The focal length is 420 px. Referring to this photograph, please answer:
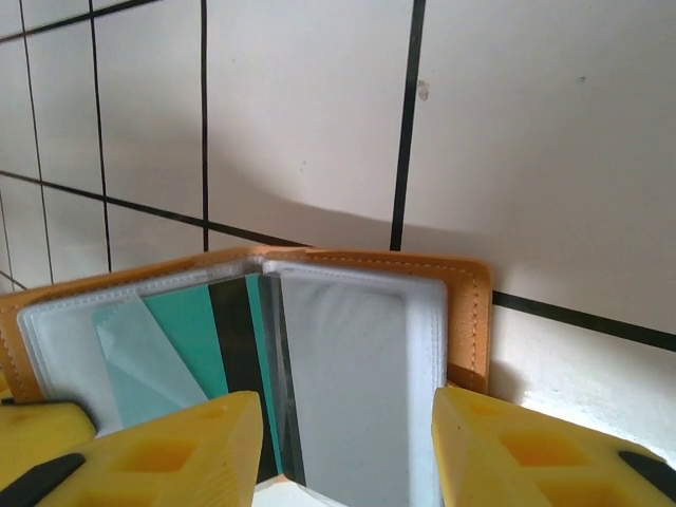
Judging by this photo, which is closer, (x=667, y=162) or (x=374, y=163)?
(x=667, y=162)

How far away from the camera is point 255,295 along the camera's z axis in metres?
0.142

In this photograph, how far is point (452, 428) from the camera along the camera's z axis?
7.7cm

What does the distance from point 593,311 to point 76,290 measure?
14.5cm

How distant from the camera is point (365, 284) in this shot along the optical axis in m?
0.123

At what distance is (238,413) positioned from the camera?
0.253 ft

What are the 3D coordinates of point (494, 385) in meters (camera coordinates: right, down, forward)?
(0.046, 0.037, 0.122)

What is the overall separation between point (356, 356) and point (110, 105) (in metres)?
0.201

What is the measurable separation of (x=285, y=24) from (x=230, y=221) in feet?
0.264

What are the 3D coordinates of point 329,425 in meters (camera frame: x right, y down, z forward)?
(-0.003, 0.058, 0.143)

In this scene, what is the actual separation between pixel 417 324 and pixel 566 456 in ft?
0.180

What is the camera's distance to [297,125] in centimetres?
15.1

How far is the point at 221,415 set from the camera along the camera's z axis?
0.077 m

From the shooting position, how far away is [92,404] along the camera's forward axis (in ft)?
0.425

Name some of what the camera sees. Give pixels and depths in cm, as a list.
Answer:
- teal cards (190, 327): 13.4 cm

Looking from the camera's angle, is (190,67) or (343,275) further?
(190,67)

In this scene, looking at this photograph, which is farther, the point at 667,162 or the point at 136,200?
the point at 136,200

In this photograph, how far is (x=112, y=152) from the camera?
0.236 metres
